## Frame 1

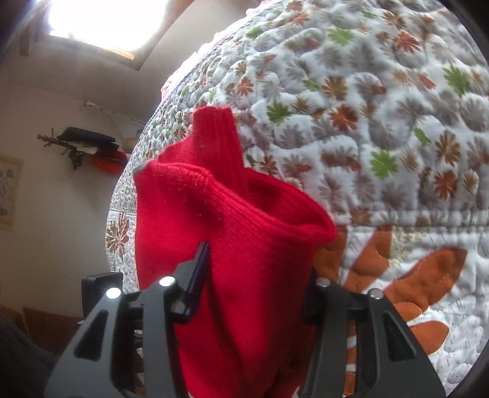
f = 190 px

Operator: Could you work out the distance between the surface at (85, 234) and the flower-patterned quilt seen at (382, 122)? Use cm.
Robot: roughly 267.1 cm
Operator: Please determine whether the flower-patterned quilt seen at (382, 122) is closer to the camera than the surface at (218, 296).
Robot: yes
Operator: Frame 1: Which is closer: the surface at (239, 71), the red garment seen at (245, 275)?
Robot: the red garment seen at (245, 275)
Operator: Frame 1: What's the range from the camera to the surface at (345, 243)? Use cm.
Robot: roughly 9.5 cm
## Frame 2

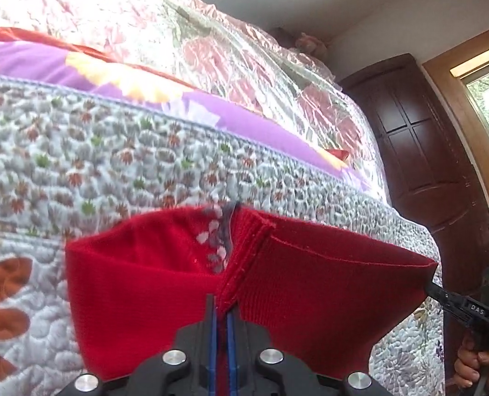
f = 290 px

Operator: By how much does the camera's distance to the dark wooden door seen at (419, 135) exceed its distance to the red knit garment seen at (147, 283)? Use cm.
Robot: roughly 101.6 cm
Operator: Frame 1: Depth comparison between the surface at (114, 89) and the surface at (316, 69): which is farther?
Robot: the surface at (114, 89)
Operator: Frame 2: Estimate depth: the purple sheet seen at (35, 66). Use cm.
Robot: roughly 23.1 cm
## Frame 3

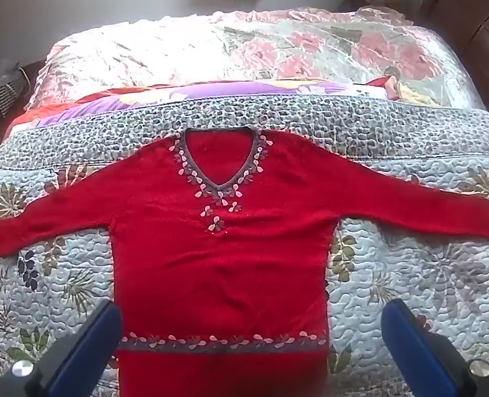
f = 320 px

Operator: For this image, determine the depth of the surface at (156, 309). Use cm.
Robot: roughly 53.5 cm
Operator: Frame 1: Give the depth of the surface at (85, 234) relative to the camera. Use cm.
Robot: roughly 168.6 cm
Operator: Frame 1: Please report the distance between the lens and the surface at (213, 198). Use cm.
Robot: roughly 10.1 cm
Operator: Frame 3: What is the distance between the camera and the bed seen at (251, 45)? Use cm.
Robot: roughly 126.2 cm
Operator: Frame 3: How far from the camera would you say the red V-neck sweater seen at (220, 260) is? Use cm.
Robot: roughly 57.0 cm
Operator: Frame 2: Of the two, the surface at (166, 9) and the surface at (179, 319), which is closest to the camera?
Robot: the surface at (179, 319)
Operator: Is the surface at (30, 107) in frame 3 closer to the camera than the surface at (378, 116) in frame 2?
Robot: yes
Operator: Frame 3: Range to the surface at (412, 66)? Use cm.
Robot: roughly 106.1 cm
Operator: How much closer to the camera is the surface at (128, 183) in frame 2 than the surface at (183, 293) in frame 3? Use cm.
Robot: 28.4 cm
